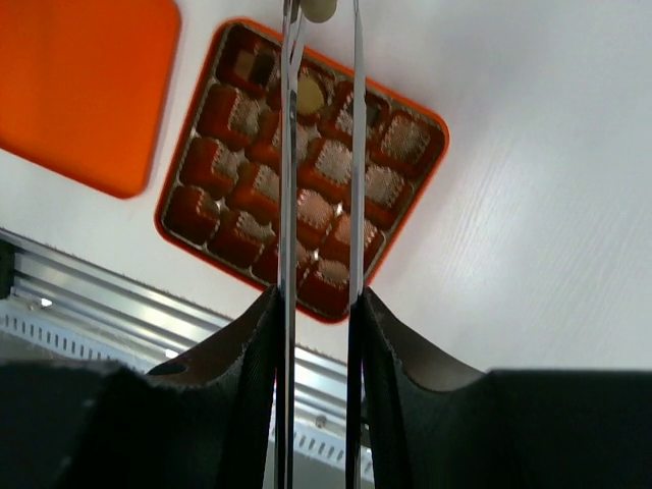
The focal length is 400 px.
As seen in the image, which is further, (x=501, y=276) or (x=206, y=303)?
(x=206, y=303)

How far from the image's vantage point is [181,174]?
12.63 inches

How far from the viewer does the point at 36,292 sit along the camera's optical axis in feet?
1.461

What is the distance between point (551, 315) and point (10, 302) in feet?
1.881

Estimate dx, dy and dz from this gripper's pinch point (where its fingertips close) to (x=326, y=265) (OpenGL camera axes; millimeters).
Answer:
(2, 0, -191)

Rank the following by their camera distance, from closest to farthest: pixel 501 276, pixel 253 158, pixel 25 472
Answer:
pixel 25 472, pixel 253 158, pixel 501 276

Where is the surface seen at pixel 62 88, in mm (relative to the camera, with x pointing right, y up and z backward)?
(-246, 145, -366)

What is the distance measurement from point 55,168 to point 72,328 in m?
0.183

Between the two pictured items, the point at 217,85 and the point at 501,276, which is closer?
the point at 217,85

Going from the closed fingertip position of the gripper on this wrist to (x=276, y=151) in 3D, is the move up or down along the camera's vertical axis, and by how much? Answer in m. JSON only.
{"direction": "up", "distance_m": 0.092}

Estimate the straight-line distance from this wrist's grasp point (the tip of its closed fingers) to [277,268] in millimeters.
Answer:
195

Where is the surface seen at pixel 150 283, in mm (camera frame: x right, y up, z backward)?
(-185, -41, -415)

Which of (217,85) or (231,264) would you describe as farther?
(231,264)

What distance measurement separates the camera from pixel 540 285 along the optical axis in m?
0.343

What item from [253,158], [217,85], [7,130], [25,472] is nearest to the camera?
[25,472]

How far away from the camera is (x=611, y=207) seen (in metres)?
0.315

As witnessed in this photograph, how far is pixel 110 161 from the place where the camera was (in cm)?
38.0

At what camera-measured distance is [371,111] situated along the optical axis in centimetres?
31.0

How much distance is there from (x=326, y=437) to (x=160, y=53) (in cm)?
41.1

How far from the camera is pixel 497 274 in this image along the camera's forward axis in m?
0.347

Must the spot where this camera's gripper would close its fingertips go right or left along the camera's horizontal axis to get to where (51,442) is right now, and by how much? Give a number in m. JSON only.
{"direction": "left", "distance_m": 0.018}

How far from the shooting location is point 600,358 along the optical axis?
0.354 m

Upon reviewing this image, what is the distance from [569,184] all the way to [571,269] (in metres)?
0.073

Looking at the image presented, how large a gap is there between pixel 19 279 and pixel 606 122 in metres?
0.591

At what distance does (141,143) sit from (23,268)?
0.705 ft

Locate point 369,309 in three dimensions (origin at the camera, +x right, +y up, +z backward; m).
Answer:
(0.012, -0.019, -0.114)

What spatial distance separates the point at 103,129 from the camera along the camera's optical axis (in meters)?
0.371
